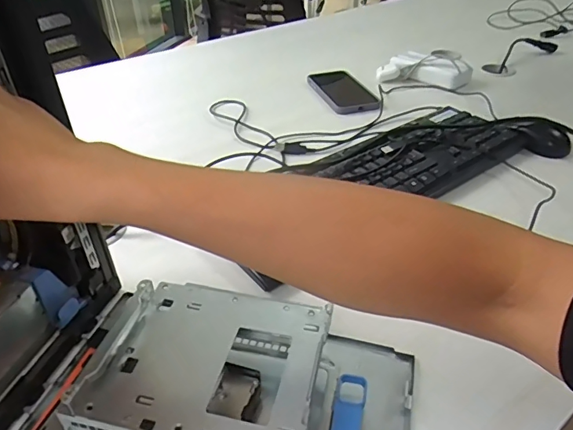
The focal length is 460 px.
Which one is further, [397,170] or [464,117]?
[464,117]

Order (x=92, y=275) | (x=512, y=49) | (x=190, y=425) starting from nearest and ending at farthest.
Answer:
(x=190, y=425)
(x=92, y=275)
(x=512, y=49)

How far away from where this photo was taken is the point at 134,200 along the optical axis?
0.787 feet

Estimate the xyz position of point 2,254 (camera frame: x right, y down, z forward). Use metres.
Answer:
(-0.222, 0.031, 0.360)

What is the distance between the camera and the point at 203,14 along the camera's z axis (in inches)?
66.81

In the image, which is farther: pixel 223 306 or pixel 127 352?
pixel 223 306

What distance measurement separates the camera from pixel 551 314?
0.713 ft

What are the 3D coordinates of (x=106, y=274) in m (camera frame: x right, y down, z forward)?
(-0.165, 0.055, 0.423)

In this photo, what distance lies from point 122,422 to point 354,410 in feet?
0.511

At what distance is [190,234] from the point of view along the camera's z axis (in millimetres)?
253

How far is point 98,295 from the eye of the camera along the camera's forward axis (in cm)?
42.1

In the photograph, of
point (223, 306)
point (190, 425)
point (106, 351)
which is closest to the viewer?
point (190, 425)

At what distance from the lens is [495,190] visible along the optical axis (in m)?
0.569

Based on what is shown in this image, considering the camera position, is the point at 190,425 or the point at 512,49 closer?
the point at 190,425

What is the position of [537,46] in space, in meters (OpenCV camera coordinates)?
(0.548, -0.368, 1.003)

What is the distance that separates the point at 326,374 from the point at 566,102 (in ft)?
2.635

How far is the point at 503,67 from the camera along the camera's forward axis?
3.029 ft

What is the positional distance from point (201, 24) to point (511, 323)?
1.714 m

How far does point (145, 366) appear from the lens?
0.319 m

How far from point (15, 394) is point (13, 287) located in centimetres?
7.9

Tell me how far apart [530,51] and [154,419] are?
103.1 centimetres

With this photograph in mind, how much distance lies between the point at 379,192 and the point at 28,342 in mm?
293

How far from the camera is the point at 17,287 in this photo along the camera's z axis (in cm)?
35.0
